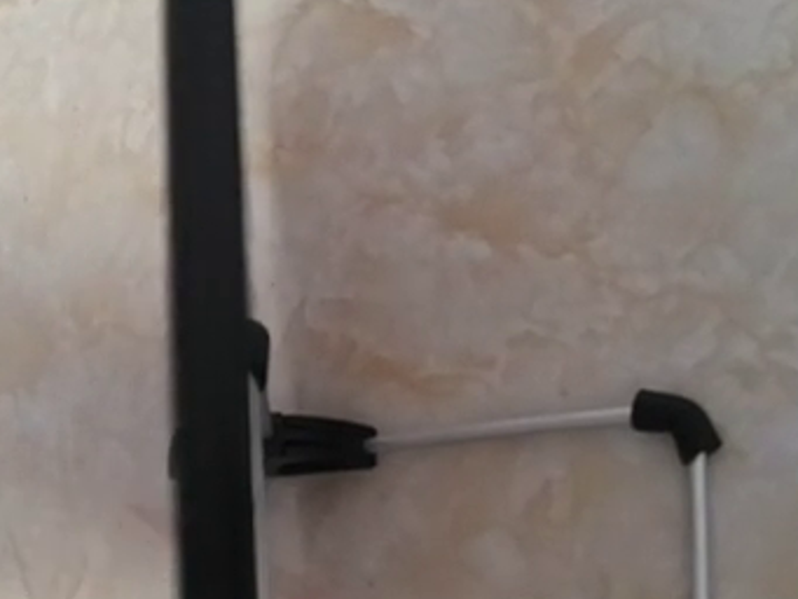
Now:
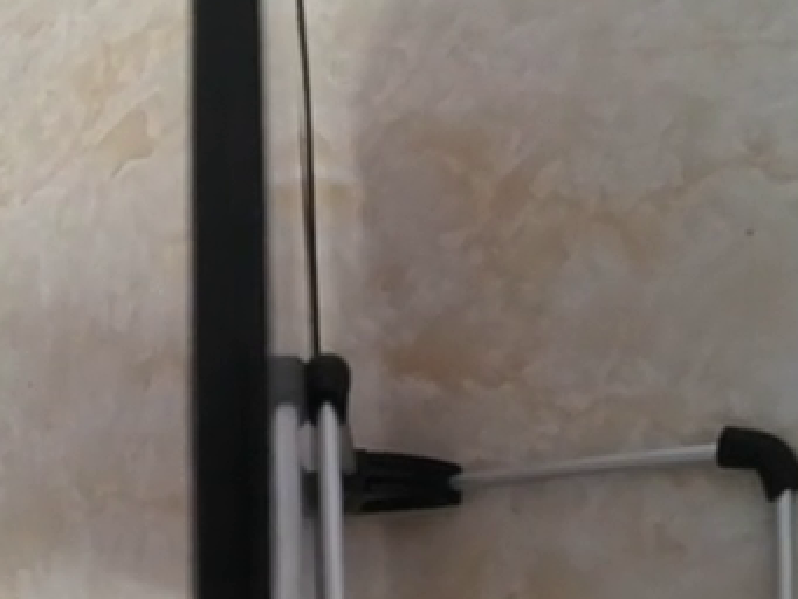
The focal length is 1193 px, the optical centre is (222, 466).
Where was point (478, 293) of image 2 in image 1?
[545, 154]
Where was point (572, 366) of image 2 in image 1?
[642, 245]
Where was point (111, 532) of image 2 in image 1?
[105, 364]
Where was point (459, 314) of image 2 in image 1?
[521, 174]
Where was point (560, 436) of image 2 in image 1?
[621, 319]
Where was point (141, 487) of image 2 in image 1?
[143, 320]
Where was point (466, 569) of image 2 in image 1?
[501, 448]
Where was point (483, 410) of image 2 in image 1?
[537, 280]
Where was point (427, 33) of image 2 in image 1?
out of view
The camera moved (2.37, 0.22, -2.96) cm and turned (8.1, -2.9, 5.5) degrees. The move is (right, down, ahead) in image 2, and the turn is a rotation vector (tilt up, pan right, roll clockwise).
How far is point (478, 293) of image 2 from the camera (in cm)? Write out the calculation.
Match in image 1: (545, 154)
Lens distortion: too large to triangulate
Depth ≈ 37.1 cm
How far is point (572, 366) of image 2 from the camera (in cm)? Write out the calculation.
Match in image 1: (642, 245)
Lens distortion: too large to triangulate
Depth ≈ 34.3 cm
